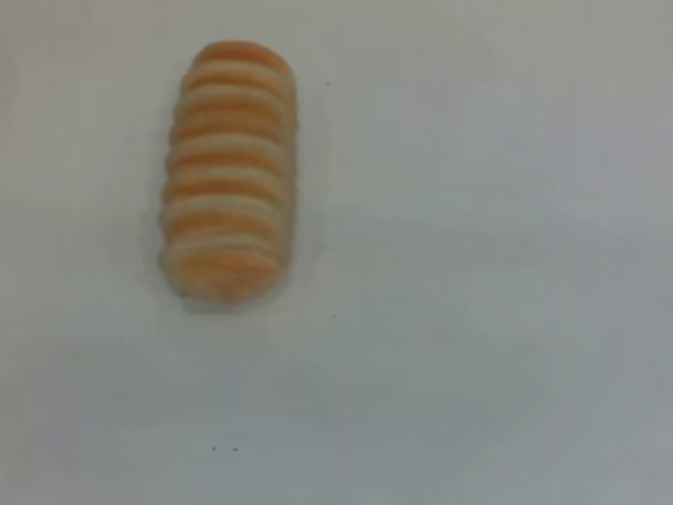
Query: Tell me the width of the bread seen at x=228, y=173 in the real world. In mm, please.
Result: 65 mm
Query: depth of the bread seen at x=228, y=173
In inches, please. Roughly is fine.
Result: 18 in
